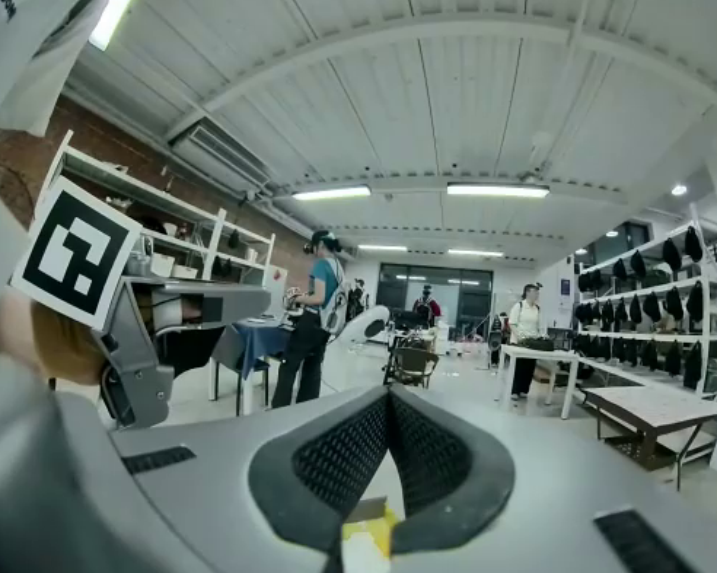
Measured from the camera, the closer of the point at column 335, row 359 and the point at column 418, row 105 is the point at column 418, row 105.
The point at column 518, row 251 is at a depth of 4.0 m.
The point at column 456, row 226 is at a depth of 4.0 m.
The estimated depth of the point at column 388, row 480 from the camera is 1.2 m.
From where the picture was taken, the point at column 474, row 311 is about 4.5 m away.
